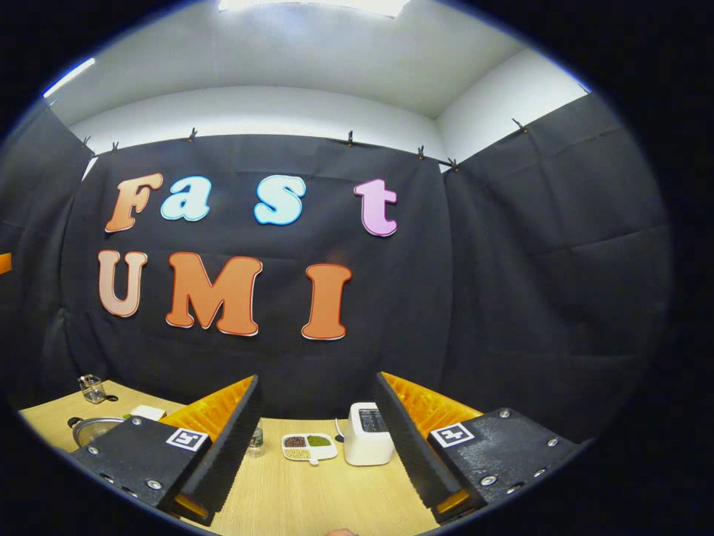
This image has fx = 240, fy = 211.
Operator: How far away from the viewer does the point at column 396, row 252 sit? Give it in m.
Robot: approx. 0.920 metres
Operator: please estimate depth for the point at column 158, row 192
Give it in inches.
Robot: approx. 26.3 inches
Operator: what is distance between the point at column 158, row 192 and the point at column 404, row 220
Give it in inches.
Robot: approx. 41.0 inches
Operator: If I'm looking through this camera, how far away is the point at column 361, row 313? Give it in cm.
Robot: approx. 85.8 centimetres
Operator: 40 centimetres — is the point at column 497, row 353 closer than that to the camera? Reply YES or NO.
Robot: NO
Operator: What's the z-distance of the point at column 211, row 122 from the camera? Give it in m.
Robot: approx. 1.025 metres
